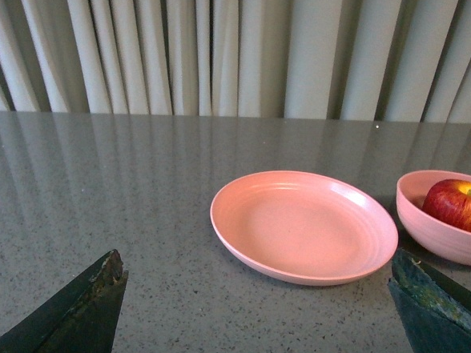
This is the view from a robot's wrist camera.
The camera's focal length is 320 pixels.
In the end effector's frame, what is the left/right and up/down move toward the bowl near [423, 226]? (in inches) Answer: Right by 7.1 inches; down by 4.4 inches
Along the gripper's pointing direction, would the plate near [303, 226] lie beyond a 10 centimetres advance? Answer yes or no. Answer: Yes
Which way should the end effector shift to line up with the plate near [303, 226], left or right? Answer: Right
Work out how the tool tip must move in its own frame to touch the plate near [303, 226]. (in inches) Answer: Right by 3.3 inches; down by 6.0 inches; forward by 8.5 inches
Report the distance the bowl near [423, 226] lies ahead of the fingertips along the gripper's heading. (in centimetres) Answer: 16.3 centimetres
